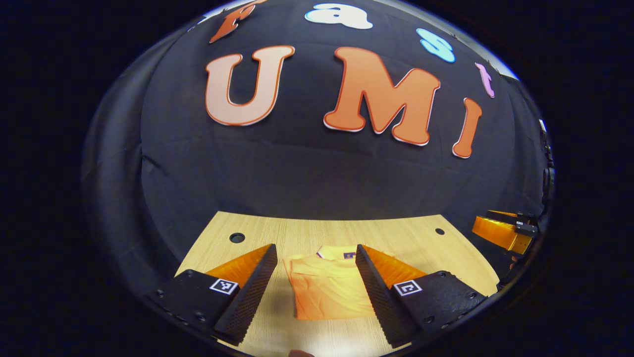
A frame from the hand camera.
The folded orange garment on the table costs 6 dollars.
How far off is pixel (441, 188) from whoever took this picture?

It's about 519mm away.

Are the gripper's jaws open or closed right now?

The gripper is open.

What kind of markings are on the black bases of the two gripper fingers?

Small black-and-white square tags

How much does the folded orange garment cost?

6 dollars

checking depth order, the light wooden table seen at (307, 234) or the orange polo shirt seen at (328, 292) nearer the camera?

That would be the orange polo shirt.

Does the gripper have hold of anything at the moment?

No, it doesn't appear to be holding anything.

From the viewpoint of this shot, is pixel (289, 265) under 520mm away? Yes or no?

yes

